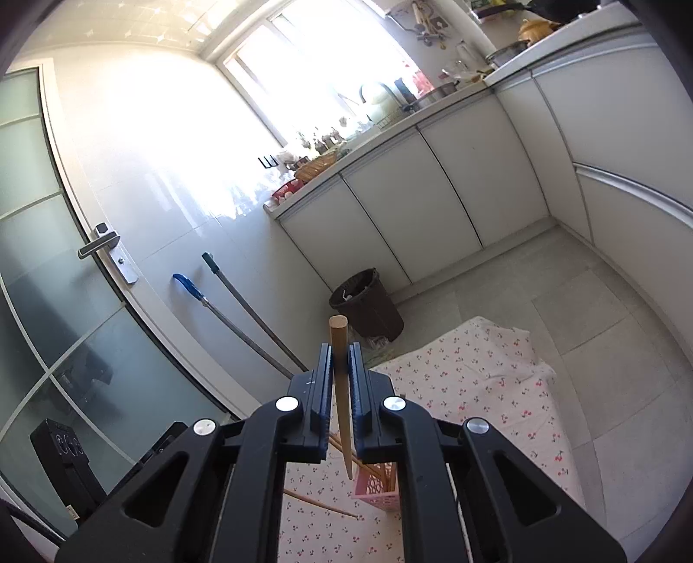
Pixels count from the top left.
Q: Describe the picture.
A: A black gripper holds a light wooden stick above a flowered cloth in a white kitchen with a gray tiled floor.
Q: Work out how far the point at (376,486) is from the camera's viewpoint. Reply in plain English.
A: Relative to the camera, the point at (376,486) sits at a depth of 34.6 cm.
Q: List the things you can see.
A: Gripper, wooden sticks, pink basket, flowered cloth, trash can, cabinets, window, glass door
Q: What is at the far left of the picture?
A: It is a frosted glass door with a metal handle.
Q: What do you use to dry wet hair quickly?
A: A hair dryer
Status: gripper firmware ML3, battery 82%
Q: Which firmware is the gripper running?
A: ML3
